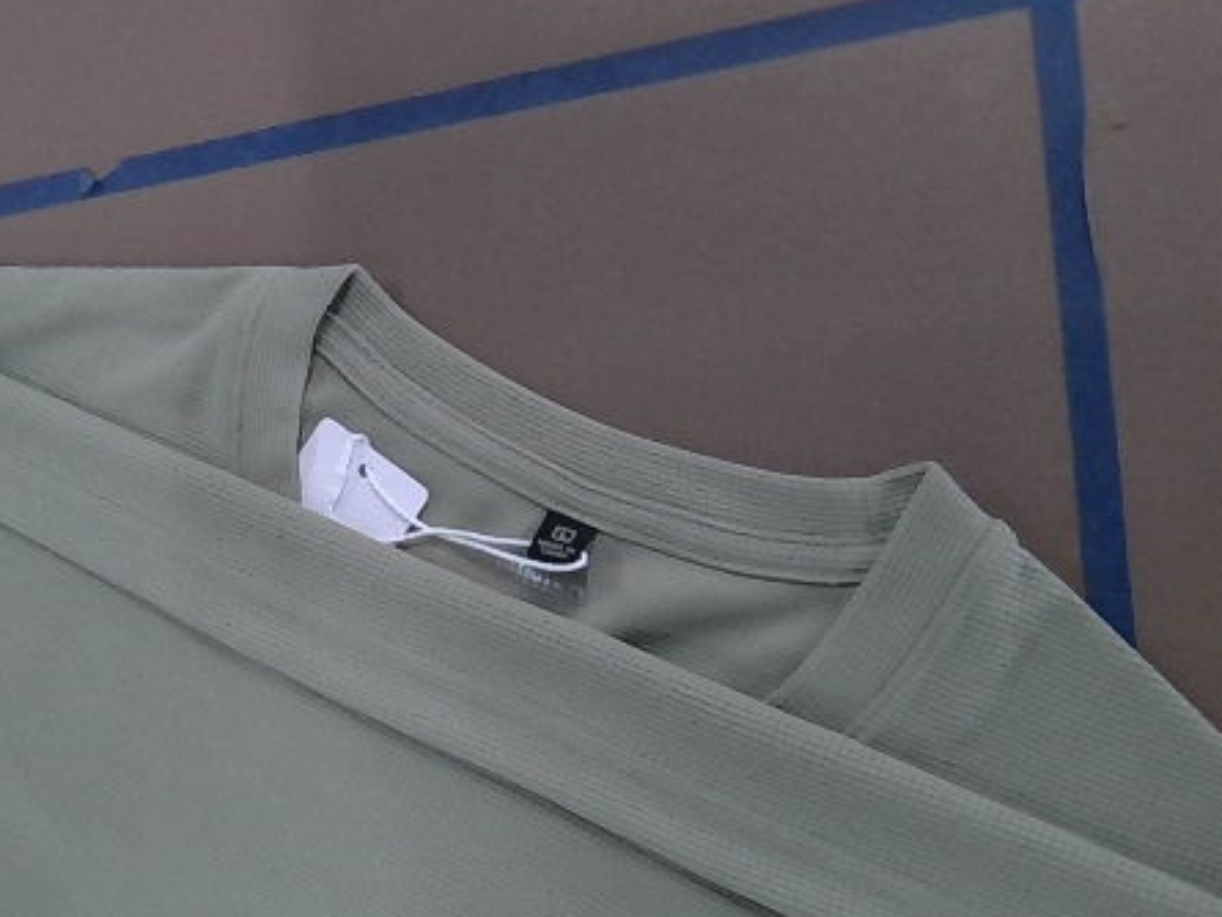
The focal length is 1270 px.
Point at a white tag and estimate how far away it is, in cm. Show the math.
Location: (333, 487)
Endpoints: (335, 519), (380, 453)
Span in the image = sqrt((380 - 335)**2 + (519 - 453)**2) = 80 px
Physical span ~ 2.2 cm
Distance from the camera = focal length * physical span / span in the image = 1270 * 2.2 / 80 = 34.9 cm
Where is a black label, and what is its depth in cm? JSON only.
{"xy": [558, 539], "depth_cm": 33.7}
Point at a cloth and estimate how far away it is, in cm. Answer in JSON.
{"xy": [94, 844], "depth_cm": 37.5}
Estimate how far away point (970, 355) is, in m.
0.31
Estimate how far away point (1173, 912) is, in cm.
29.2
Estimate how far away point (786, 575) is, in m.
0.32
